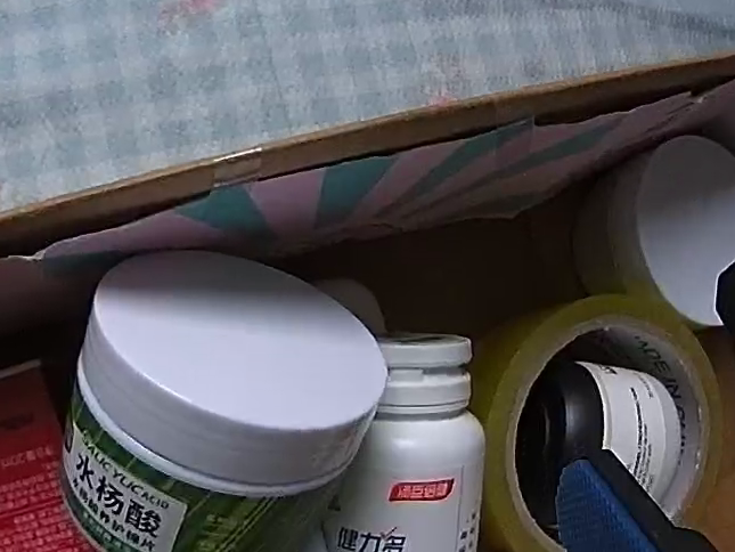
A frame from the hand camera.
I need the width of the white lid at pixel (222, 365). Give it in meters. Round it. 0.06 m
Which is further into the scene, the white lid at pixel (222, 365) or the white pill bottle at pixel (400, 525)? the white pill bottle
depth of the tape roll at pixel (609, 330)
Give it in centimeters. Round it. 21 cm
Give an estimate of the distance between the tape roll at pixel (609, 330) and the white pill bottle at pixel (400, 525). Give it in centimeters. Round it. 10 cm
